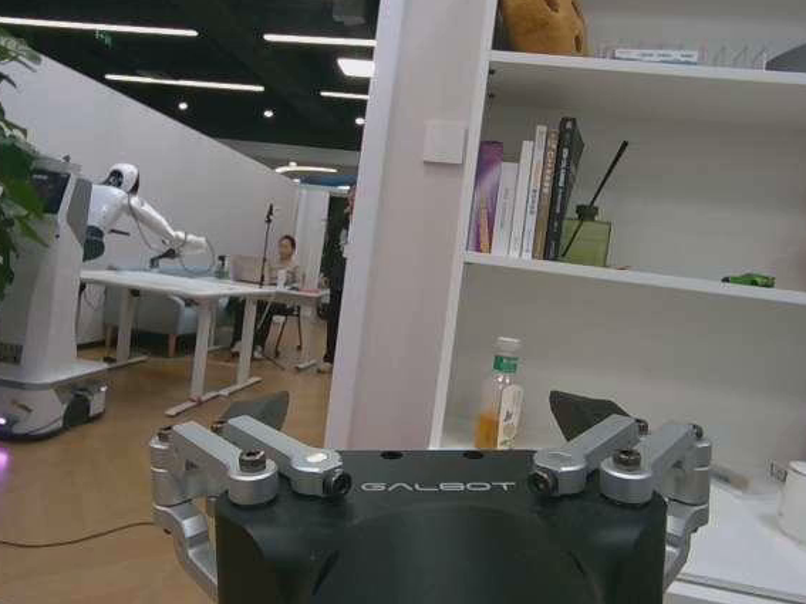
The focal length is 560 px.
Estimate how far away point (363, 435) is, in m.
1.240
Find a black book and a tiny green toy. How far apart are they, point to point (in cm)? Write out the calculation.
Black book: pixel (570, 145), depth ≈ 97.8 cm
Tiny green toy: pixel (751, 279), depth ≈ 94.8 cm
Difference in the image plane ≈ 38.1 cm
Depth difference = 97.8 − 94.8 = 3.0 cm
Total distance = √(difference in the image plane² + depth difference²) = √(38.1² + 3.0²) = 38.2 cm
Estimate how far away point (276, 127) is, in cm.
679.6
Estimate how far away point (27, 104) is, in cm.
385.7
